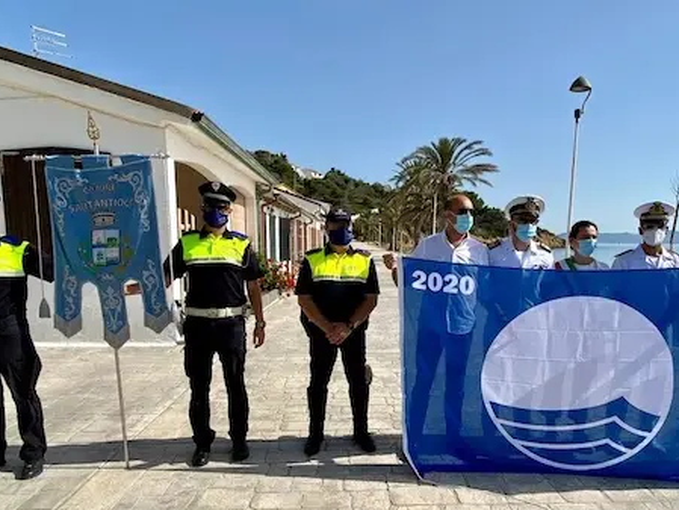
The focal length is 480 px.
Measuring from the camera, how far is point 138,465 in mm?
3667

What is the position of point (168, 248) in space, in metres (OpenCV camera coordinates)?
(-2.45, -0.09, 7.20)

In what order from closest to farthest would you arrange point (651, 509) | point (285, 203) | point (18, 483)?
point (651, 509) → point (18, 483) → point (285, 203)

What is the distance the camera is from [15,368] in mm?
3553

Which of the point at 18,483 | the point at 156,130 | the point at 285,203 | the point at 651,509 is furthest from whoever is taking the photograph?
the point at 285,203

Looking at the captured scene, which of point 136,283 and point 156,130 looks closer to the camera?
point 136,283

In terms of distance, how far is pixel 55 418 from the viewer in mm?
4684

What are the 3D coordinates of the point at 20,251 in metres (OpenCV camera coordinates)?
(-2.20, -0.02, 3.54)

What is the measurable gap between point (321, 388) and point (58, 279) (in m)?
2.08

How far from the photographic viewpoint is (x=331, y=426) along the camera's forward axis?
4341 millimetres

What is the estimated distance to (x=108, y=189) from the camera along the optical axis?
141 inches

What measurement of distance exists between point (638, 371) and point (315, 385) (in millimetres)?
2316

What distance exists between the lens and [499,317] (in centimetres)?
322

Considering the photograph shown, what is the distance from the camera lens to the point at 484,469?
10.8ft

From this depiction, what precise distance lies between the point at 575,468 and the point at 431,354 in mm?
1246

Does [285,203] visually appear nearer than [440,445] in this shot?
No

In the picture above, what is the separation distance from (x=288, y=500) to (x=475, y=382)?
144 centimetres

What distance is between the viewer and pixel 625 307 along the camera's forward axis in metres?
3.11

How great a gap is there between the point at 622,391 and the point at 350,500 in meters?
1.95

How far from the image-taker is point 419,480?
3254 millimetres

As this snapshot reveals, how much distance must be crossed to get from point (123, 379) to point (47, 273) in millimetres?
2569

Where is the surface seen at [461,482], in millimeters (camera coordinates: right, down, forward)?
(837, 1542, 3210)

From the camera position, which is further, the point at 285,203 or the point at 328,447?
the point at 285,203
